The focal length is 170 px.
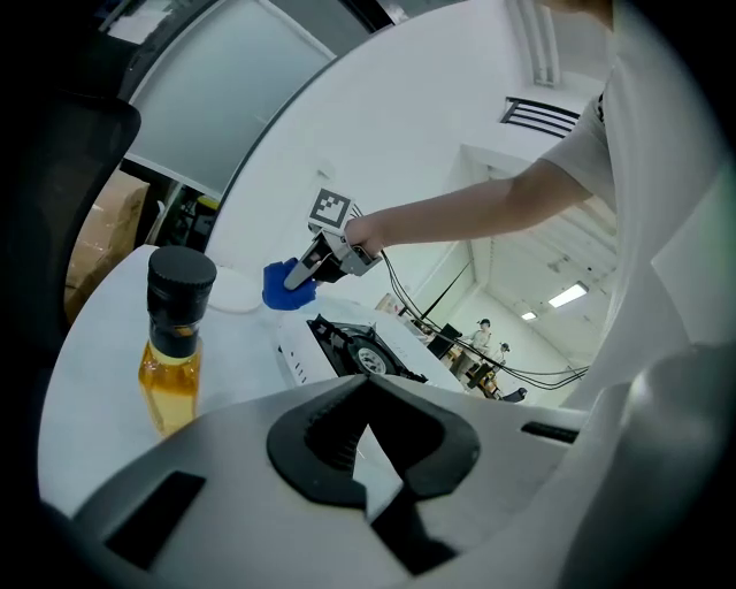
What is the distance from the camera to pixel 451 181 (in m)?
1.47

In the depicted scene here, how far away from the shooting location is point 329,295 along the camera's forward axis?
1.47m

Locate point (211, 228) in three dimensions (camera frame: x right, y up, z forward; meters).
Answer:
(-0.856, 0.349, 0.749)

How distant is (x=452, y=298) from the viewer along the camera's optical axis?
442.0 cm

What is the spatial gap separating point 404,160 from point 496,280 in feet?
15.29

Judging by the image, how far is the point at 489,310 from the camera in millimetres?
4465

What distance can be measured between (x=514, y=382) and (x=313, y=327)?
20.097 feet

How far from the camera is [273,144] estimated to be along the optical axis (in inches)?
24.81

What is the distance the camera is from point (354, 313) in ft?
2.41

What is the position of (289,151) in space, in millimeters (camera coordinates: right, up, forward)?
(-380, 703, 694)

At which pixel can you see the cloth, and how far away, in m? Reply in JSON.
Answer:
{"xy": [282, 288], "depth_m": 0.303}

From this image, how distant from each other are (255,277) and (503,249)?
3.80 meters

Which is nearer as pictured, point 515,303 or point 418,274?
point 418,274

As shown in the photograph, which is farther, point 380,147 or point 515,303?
point 515,303

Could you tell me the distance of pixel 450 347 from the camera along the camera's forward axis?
3629 mm

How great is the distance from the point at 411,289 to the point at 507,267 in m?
2.66

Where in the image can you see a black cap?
(174, 341)

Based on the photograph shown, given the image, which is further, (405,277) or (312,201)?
(405,277)

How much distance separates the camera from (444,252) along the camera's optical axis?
224.4 centimetres
